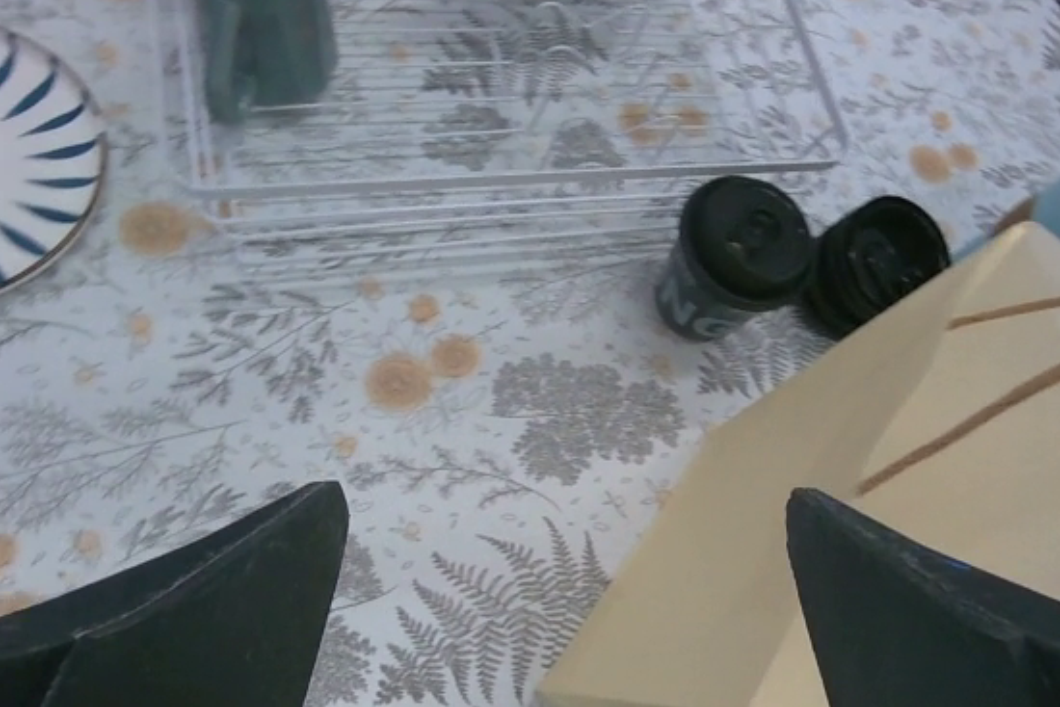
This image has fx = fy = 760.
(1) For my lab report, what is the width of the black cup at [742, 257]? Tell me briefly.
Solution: Measured across, the black cup at [742, 257] comes to 80 millimeters.
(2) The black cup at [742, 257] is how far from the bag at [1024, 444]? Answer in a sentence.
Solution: The bag at [1024, 444] and the black cup at [742, 257] are 226 millimeters apart.
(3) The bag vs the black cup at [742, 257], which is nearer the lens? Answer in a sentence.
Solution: Comparing the bag with the black cup at [742, 257], the nearer to the camera is the bag.
